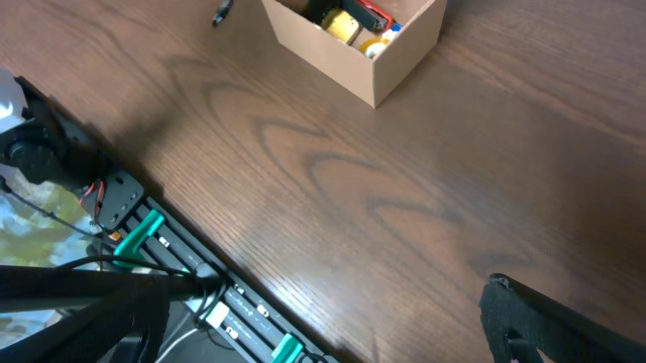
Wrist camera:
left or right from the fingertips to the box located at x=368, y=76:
Right
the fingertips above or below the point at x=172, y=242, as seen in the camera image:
Below
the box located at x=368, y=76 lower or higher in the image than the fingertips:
Higher
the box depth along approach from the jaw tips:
33 cm
